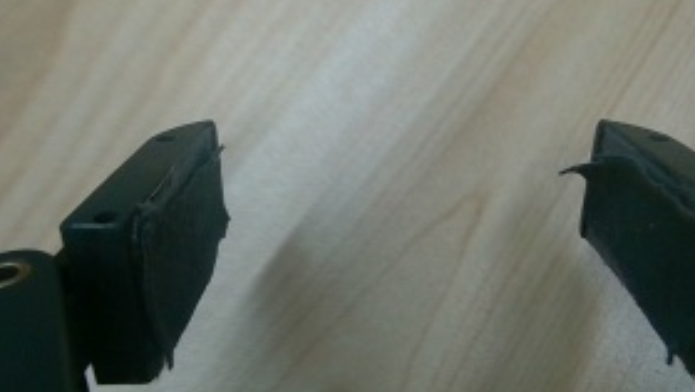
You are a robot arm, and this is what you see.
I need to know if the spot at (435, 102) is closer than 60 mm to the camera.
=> no
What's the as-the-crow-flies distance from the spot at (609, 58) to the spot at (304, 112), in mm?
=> 75 mm
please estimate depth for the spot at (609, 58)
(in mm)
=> 125 mm
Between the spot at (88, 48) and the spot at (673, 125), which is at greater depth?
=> the spot at (88, 48)
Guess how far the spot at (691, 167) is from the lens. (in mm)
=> 77 mm
